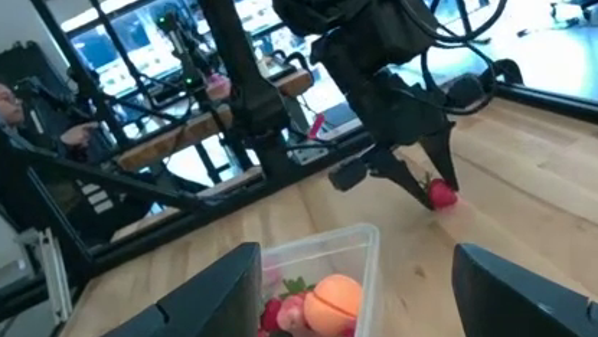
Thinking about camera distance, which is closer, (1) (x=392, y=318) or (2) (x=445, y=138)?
(1) (x=392, y=318)

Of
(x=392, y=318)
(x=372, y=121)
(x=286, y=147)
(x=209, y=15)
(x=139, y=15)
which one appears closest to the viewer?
(x=392, y=318)

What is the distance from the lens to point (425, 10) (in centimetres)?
41.9

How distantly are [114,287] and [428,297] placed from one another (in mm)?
503

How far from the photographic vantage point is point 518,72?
0.770 m

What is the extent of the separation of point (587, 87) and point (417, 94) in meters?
3.046

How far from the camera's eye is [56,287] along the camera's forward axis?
0.697 m

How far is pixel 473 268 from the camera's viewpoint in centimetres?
9.2

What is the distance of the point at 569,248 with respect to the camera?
1.262 ft

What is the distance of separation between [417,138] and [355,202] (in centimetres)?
18.4

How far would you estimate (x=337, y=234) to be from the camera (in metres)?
0.440

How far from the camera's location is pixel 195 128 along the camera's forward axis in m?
2.029

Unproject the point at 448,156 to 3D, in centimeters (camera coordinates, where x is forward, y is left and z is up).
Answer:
(50.8, -16.6, 1.3)

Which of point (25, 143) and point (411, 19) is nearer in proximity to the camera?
point (411, 19)

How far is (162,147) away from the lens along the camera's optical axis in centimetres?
203.3

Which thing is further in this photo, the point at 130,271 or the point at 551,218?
the point at 130,271

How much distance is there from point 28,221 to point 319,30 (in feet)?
1.835

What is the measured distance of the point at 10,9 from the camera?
11.662ft

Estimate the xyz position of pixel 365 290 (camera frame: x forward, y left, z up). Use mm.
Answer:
(352, -51, -93)

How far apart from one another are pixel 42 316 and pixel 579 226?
29.95 inches

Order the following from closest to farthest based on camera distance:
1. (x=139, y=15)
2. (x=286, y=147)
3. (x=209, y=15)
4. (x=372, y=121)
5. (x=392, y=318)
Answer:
(x=392, y=318) → (x=372, y=121) → (x=209, y=15) → (x=286, y=147) → (x=139, y=15)

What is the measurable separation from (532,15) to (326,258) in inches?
185.46

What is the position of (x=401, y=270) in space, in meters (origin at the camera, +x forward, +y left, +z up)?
(0.458, -0.103, -0.101)
